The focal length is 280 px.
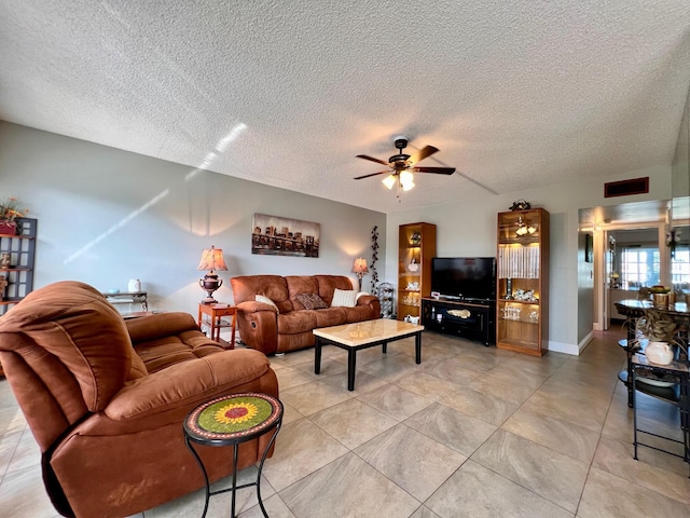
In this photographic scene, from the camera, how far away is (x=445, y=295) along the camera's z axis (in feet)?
16.8

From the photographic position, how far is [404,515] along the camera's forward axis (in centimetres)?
133

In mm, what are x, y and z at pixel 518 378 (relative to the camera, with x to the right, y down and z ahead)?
(1859, 1280, 3041)

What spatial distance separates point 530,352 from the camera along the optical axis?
12.9 feet

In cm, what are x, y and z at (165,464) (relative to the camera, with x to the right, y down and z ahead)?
(-81, 93, 128)

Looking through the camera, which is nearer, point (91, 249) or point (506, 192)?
point (91, 249)

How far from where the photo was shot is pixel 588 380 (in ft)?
9.96

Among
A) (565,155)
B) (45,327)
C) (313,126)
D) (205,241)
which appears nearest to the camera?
(45,327)

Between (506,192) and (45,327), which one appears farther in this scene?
(506,192)

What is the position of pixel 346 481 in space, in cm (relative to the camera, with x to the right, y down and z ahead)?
(1, 120, 153)

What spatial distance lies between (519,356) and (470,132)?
3.00 m

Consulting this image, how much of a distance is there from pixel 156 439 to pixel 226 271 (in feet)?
10.6

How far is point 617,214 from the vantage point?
436 centimetres

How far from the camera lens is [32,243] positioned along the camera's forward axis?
293 cm

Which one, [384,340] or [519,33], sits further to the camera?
[384,340]

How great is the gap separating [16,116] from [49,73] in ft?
3.79

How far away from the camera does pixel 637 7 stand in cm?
143

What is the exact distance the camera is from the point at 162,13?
1.54 metres

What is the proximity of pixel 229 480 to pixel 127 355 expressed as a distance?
0.88 m

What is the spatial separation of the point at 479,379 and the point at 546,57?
2.80 metres

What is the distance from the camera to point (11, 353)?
40.1 inches

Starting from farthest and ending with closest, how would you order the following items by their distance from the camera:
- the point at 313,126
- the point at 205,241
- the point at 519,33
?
1. the point at 205,241
2. the point at 313,126
3. the point at 519,33

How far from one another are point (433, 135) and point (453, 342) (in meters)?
3.13
